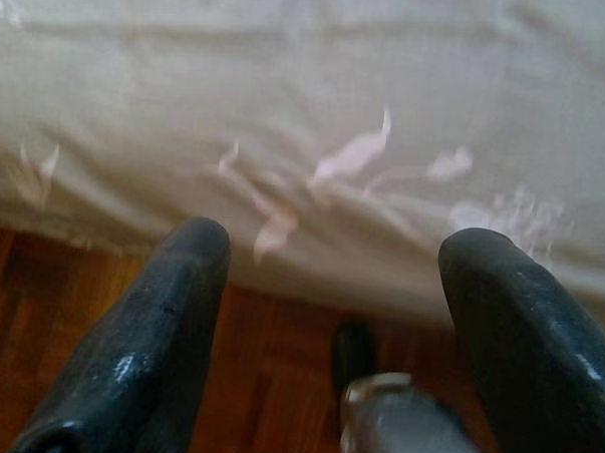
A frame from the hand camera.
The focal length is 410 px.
I need to know which of the spot at pixel <242, 139> and the wooden floor near <275, 385> is farther from the camera.
A) the spot at pixel <242, 139>
B) the wooden floor near <275, 385>
B
distance camera the spot at pixel <219, 282>
A) 57 mm
B) 92 mm
B
Work out how far the spot at pixel <532, 12> is from the wooden floor near <275, 385>.
A) 1121 mm
B) 637 mm
B
How far back from the lens is the spot at pixel <476, 44>?
A) 266 mm
B) 557 mm
A
In this image, is the spot at pixel <492, 220> over 200 mm away from the camera?
A) Yes
B) No
A
